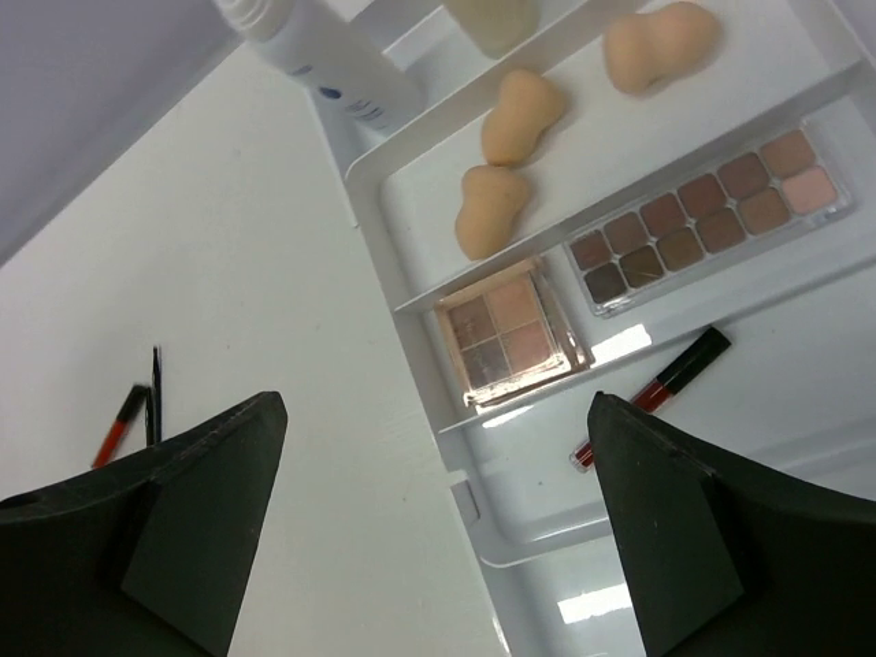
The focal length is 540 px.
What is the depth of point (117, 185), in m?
0.540
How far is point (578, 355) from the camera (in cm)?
29.8
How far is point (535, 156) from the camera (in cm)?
32.9
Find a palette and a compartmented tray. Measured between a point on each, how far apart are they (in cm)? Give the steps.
Palette: pixel (709, 222), depth ≈ 27.6 cm
Compartmented tray: pixel (791, 65), depth ≈ 26.8 cm
Difference across the image ≈ 8.6 cm
Depth difference = 27.6 − 26.8 = 0.8 cm
Total distance = √(difference across the image² + depth difference²) = √(8.6² + 0.8²) = 8.6 cm
